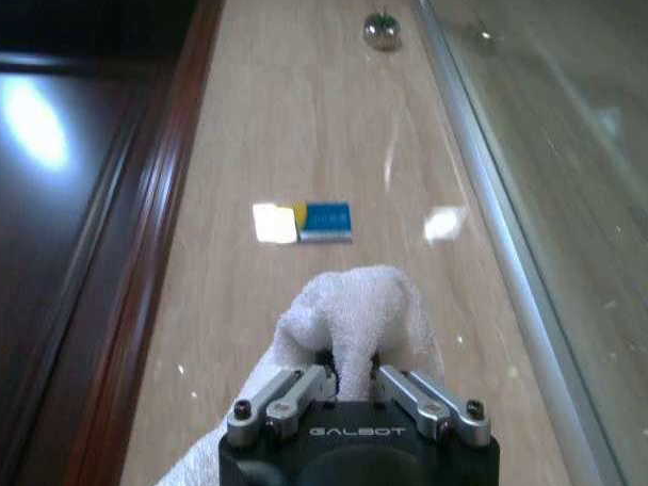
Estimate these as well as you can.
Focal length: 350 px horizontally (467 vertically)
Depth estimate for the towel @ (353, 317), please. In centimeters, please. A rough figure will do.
approximately 20 centimeters

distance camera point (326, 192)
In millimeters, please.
approximately 522 millimeters

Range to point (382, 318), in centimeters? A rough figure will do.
approximately 20 centimeters

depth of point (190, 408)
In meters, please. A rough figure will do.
approximately 0.36 meters

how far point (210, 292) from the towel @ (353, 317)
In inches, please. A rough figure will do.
approximately 11 inches

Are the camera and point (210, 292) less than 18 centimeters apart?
no

